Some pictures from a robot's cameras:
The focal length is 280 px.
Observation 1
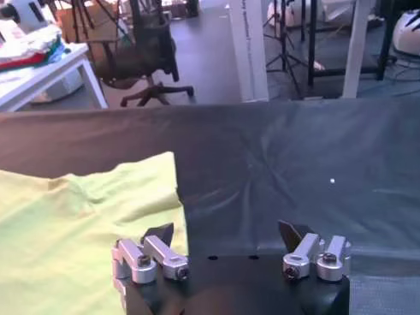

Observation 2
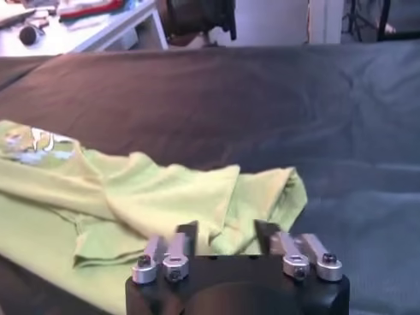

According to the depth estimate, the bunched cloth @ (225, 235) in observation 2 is 0.9 ft from the camera.
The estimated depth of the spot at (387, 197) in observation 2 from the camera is 0.9 ft.
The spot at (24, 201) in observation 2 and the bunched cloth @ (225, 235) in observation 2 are 0.9 ft apart.
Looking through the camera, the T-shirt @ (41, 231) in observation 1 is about 1.2 ft away.
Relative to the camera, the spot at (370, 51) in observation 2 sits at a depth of 1.6 ft.
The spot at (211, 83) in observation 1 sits 8.4 ft from the camera.
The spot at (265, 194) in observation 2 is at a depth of 1.0 ft.
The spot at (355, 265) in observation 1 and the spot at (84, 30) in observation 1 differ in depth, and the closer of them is the spot at (355, 265) in observation 1.
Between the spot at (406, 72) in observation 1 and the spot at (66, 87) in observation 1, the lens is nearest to the spot at (406, 72) in observation 1.
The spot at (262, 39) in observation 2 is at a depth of 8.4 ft.
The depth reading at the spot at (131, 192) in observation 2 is 1.1 ft.
